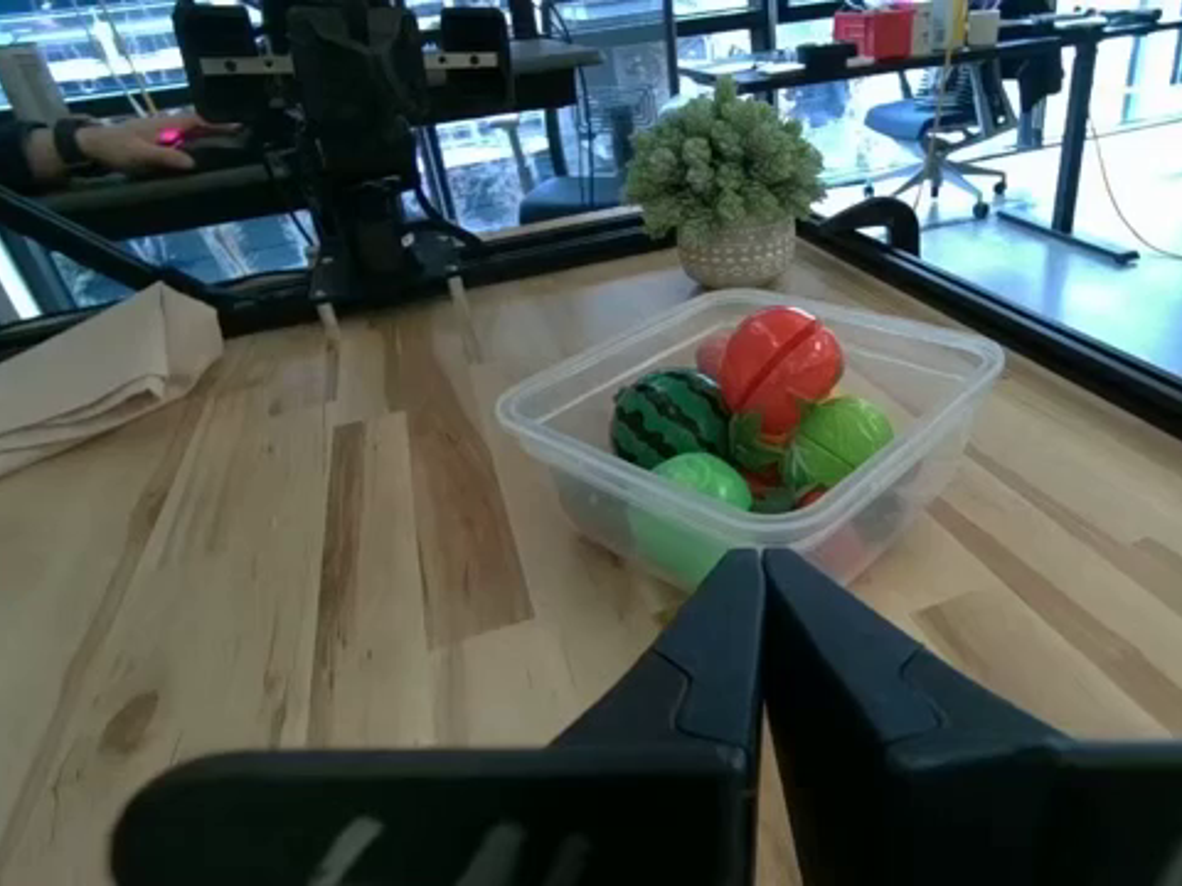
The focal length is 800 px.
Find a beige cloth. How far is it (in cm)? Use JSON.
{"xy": [121, 365], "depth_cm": 51.6}
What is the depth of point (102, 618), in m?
0.35
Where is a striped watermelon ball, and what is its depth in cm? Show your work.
Pixel: (668, 417)
Edges: (611, 424), (726, 409)
Size in the image = sqrt((726 - 611)^2 + (424 - 409)^2) = 116 px
True size ≈ 5.4 cm
Depth = focal length * true size / size in the image = 800 * 5.4 / 116 = 37.2 cm
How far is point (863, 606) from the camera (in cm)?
8.5
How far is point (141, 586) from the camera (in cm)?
37.3
